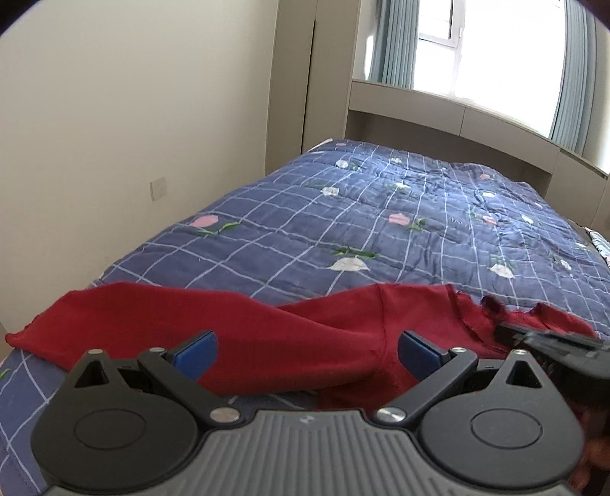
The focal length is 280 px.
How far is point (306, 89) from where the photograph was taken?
1.560 meters

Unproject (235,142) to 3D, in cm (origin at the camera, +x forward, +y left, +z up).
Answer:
(153.0, 43.2, 71.8)

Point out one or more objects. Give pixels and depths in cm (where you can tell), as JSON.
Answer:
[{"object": "blue checked quilt", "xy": [381, 214], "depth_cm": 53.8}, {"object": "bright window", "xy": [496, 50]}, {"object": "cream wall", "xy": [134, 115], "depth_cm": 85.8}, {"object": "red garment", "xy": [297, 336], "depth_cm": 23.4}]

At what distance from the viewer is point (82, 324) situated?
220 mm

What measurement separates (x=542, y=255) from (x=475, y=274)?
0.866ft

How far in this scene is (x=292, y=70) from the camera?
151.3 centimetres

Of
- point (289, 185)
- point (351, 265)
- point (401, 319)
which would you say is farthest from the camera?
point (289, 185)

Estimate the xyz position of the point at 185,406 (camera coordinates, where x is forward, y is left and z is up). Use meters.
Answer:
(0.063, 0.033, -0.038)

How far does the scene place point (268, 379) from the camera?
0.675 ft

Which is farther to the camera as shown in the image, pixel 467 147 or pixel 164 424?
pixel 467 147

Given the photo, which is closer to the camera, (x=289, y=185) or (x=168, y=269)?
(x=168, y=269)

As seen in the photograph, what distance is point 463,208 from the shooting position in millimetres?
655

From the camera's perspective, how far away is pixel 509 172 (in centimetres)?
140.6

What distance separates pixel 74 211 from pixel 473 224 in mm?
1264

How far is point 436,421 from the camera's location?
0.175ft

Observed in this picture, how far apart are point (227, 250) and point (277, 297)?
0.110m

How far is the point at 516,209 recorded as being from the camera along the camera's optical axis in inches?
27.50

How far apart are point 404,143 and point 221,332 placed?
1.843m
